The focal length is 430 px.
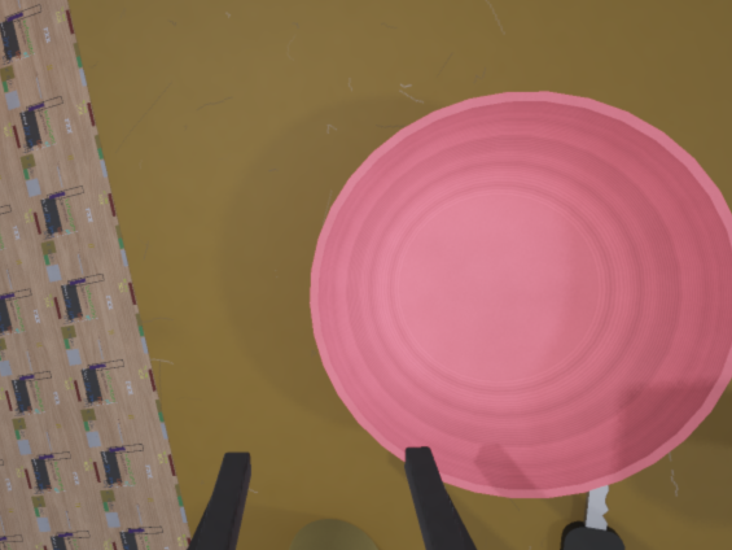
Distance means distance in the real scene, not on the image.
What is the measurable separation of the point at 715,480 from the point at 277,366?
0.584 ft

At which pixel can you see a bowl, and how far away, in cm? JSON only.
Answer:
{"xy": [530, 293], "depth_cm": 17.6}

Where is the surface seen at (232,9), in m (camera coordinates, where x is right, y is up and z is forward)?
(-0.057, 0.114, 0.175)

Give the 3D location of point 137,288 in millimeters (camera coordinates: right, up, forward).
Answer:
(-110, -7, 198)

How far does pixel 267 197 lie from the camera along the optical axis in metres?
0.185

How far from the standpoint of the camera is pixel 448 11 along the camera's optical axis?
167mm

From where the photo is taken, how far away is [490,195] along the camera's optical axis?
172 millimetres

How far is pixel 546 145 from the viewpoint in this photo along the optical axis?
0.511 feet

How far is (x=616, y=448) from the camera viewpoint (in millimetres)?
159

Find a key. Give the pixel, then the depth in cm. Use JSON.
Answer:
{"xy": [592, 542], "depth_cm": 18.7}

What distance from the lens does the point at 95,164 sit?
3.079ft

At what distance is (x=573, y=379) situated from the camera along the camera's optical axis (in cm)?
17.5

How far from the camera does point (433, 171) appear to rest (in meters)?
0.164

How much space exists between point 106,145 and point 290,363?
13.3 cm

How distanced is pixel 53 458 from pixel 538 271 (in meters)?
1.328

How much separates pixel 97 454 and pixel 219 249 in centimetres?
114.3
